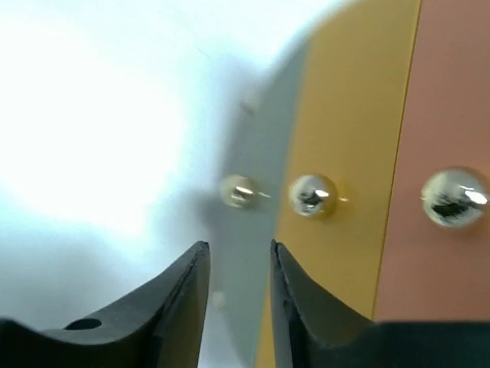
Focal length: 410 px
Operator: gripper has to go right for the silver knob seen at <456, 200>? (yes/no)
Robot: Yes.
